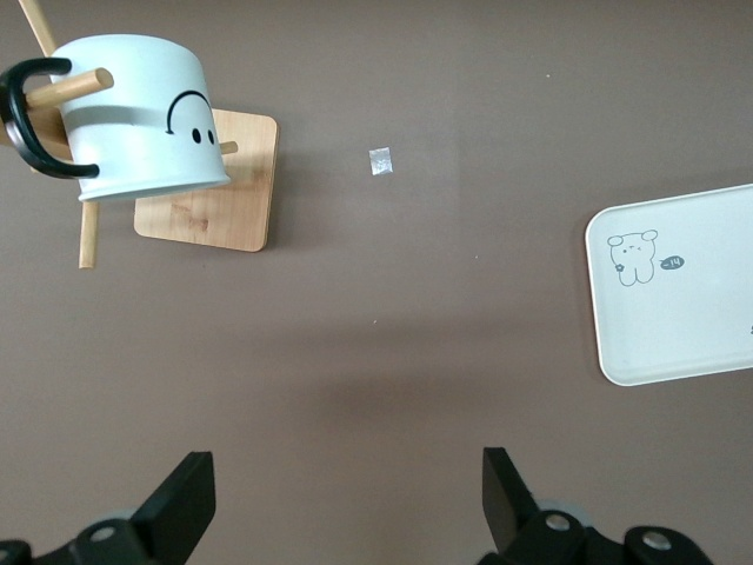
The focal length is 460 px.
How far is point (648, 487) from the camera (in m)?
0.575
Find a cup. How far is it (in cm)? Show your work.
Location: (142, 135)
Edges: (98, 35), (122, 198)
Size in pixels = sqrt((122 - 98)**2 + (198 - 35)**2) = 165 px
Actual size ~ 9.1 cm
Distance = focal length * actual size / size in pixels = 460 * 9.1 / 165 = 25.4 cm
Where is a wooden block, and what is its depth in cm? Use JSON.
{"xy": [226, 217], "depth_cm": 54.6}
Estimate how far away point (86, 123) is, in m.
0.262
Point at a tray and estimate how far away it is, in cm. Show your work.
Location: (671, 259)
Edges: (667, 198), (687, 375)
Size in pixels = sqrt((687 - 667)**2 + (375 - 198)**2) = 178 px
Actual size ~ 21.7 cm
Distance = focal length * actual size / size in pixels = 460 * 21.7 / 178 = 56.1 cm
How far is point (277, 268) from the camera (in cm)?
55.8
